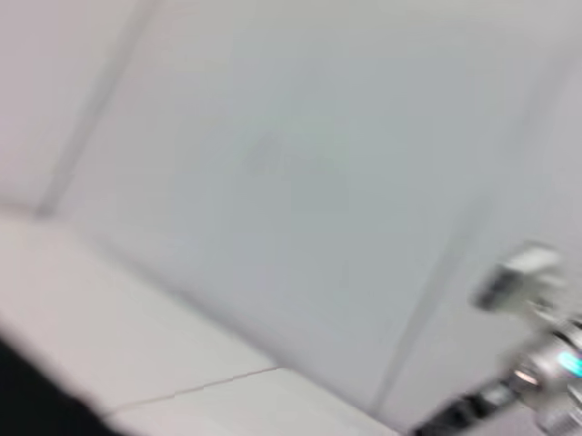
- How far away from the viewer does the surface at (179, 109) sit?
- 107.3cm
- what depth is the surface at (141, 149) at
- 109.6cm
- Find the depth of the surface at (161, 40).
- 110.8cm
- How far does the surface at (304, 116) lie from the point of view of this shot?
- 96.9cm
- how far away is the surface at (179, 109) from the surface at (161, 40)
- 15.3cm
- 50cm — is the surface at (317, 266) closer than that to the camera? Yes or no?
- no
